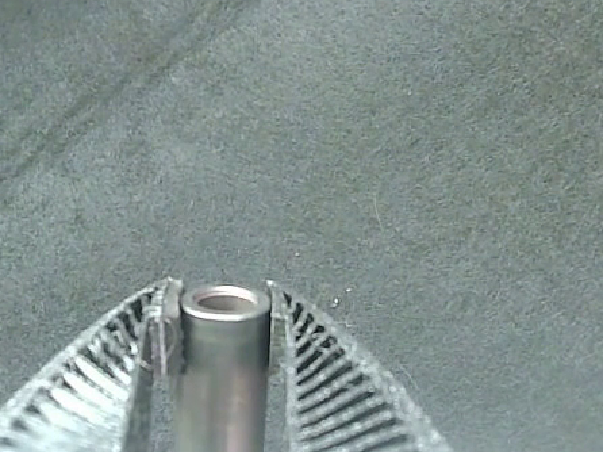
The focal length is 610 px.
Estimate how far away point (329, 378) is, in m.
0.10
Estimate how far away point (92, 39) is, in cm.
23.1
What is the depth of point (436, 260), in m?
0.19
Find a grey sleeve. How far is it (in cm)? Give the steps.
Pixel: (221, 391)
Endpoints: (169, 382), (267, 387)
Apparent size = √((267 − 169)² + (387 − 382)²) = 98 px
Real size ≈ 2.0 cm
Distance from the camera = focal length × real size / apparent size = 610 × 2.0 / 98 = 12.4 cm
